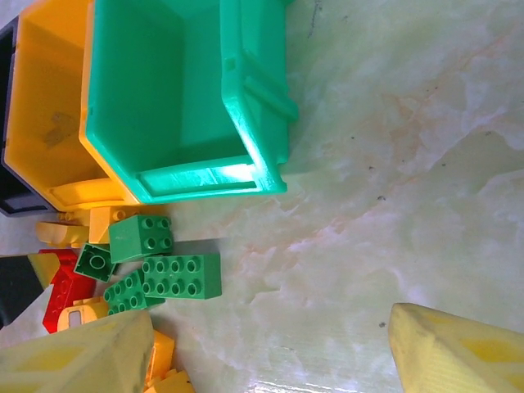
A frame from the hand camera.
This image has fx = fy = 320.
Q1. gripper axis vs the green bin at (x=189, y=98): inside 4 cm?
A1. nope

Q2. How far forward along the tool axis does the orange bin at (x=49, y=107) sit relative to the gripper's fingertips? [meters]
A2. 0.234 m

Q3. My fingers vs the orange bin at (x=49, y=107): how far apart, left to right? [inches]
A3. left 8.0 in

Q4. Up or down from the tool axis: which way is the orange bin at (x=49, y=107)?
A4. up

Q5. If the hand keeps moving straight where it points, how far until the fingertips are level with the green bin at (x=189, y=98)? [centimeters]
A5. 21.3 cm

